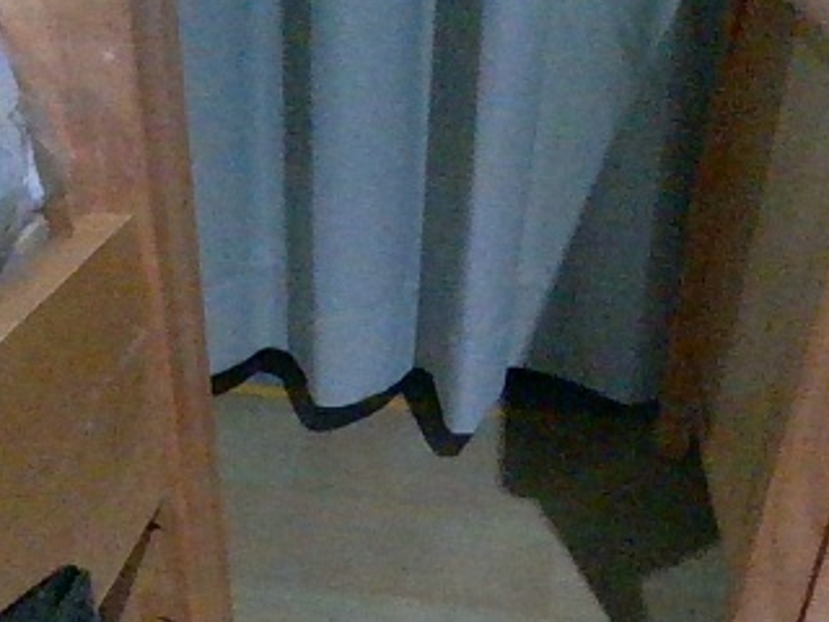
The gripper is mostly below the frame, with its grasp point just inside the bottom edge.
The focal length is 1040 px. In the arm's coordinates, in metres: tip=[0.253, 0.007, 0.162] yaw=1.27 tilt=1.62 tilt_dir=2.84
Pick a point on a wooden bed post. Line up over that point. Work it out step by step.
Wooden bed post: at (143, 226)
Spot straight below the gripper: below the picture
Offset right in the picture ≈ -0.127 m
Offset up in the picture ≈ 0.376 m
Picture right, in the arm's axes = (cos(yaw), sin(yaw)) = (cos(1.27), sin(1.27)) = (0.296, 0.955)
Picture up, in the arm's axes = (-sin(yaw), cos(yaw)) = (-0.955, 0.296)
Move = offset right × picture right + offset up × picture up = -0.127 × (0.296, 0.955) + 0.376 × (-0.955, 0.296) = (-0.397, -0.010) m
New position = tip + move = (0.253, 0.007) + (-0.397, -0.010) = (-0.144, -0.003) m
Distance to move = √((-0.397)² + (-0.010)²) = 0.397 m
Lined up before moving (within 0.02 m)? 0.397 ≥ 0.02, so no
